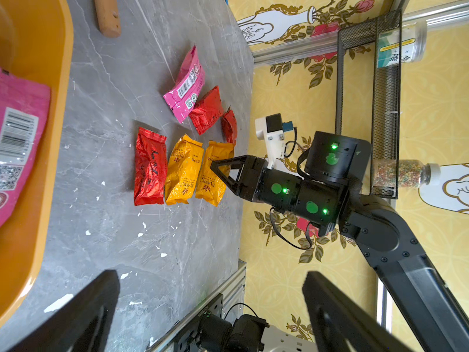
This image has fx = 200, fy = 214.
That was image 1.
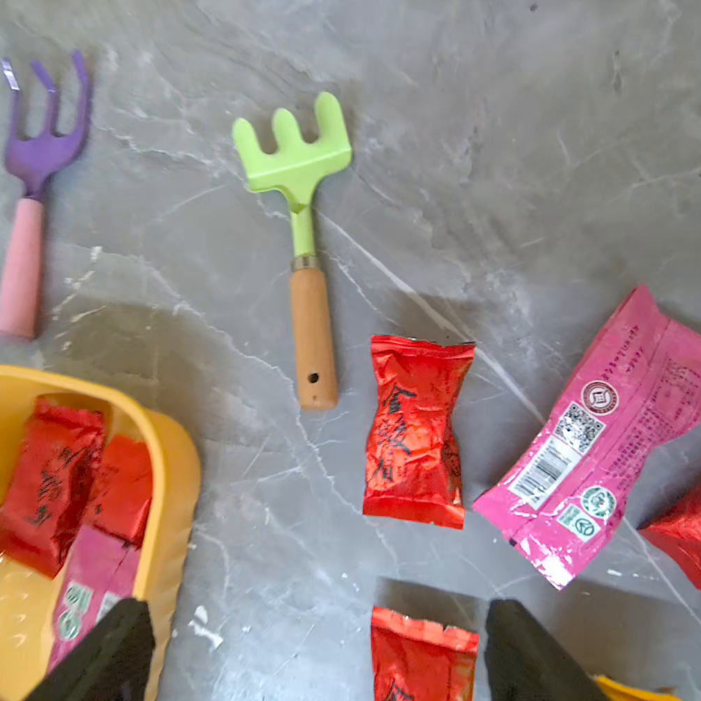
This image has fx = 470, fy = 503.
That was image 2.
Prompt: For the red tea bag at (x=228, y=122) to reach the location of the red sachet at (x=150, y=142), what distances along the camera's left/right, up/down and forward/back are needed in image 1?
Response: Left: 13.4 centimetres, down: 7.5 centimetres, back: 21.5 centimetres

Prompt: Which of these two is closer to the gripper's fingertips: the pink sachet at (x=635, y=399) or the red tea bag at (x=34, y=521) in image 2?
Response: The pink sachet

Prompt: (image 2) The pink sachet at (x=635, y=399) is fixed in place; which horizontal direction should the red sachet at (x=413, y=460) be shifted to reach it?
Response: Right

